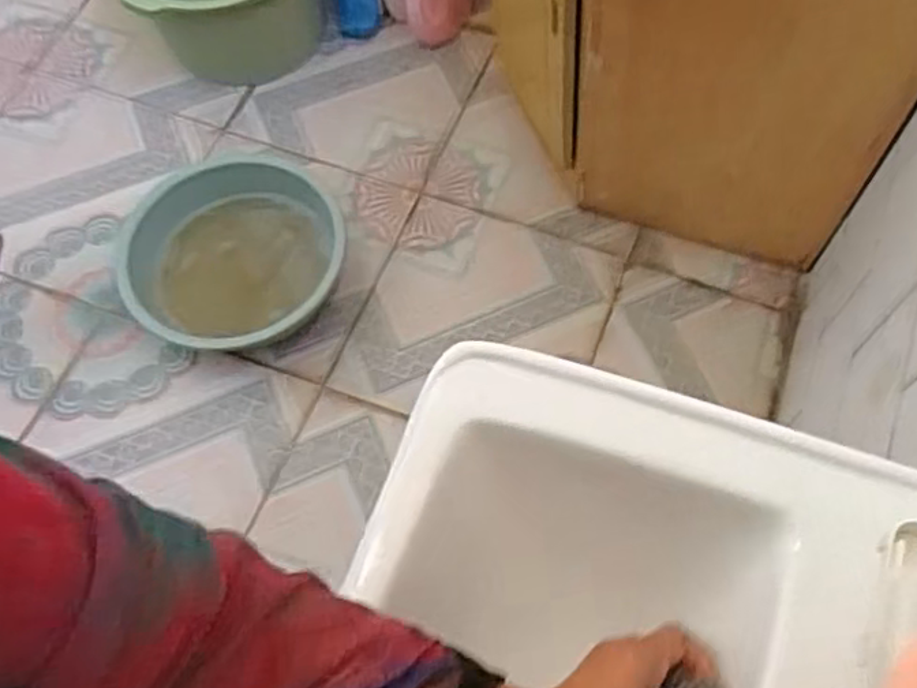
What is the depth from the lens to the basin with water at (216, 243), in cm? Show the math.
Edges: (117, 251), (345, 251)
Real size parallel to the image plane ≈ 38.3 cm
Apparent size = 345 - 117 = 228 px
Focal length ≈ 820 px
Distance from the camera = focal length * real size / apparent size = 820 * 38.3 / 228 = 137.7 cm
